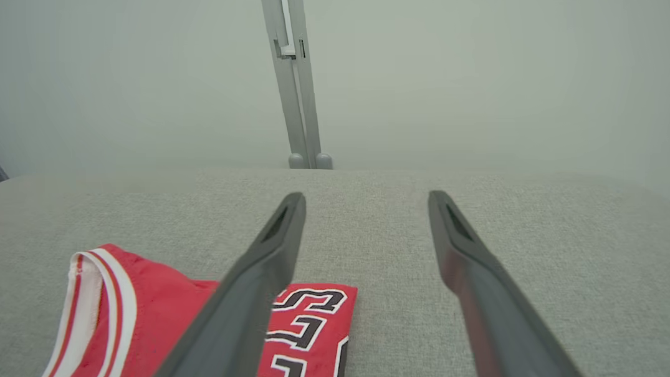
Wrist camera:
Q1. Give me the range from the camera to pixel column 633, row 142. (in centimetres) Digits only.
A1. 61.9

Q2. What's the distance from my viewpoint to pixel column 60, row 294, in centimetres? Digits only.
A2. 29.6

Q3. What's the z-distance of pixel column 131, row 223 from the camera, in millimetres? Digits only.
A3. 378

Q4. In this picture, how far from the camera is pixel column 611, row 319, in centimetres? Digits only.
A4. 22.8

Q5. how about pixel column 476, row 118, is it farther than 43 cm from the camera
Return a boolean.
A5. True

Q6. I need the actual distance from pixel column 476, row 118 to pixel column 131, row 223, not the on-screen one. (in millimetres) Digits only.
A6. 646

